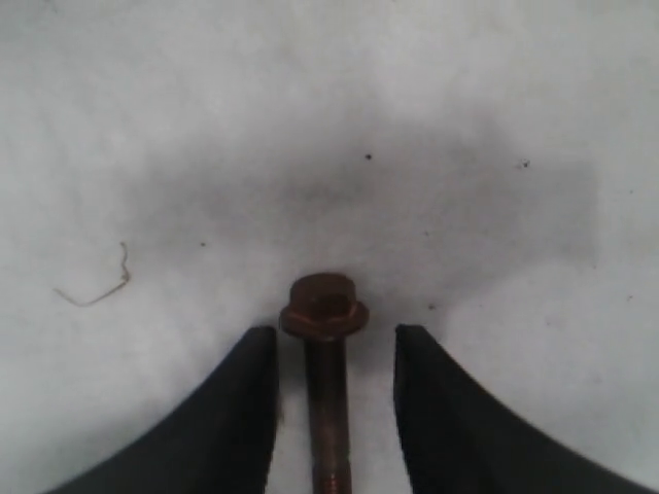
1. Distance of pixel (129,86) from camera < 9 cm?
No
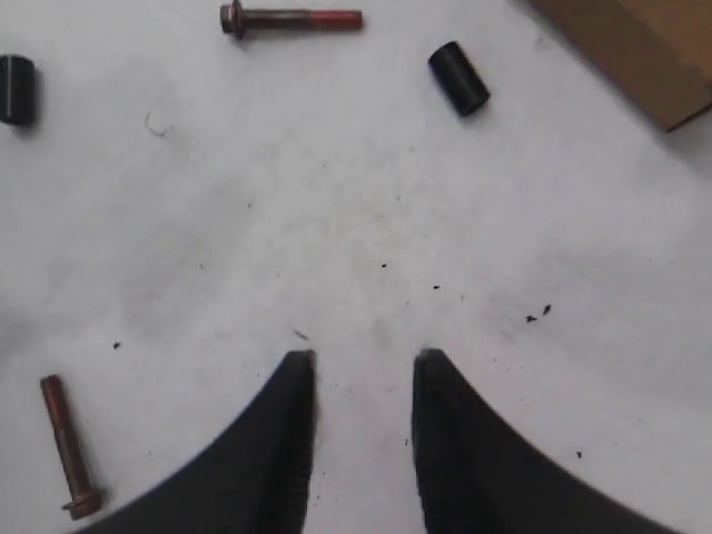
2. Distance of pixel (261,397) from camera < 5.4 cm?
No
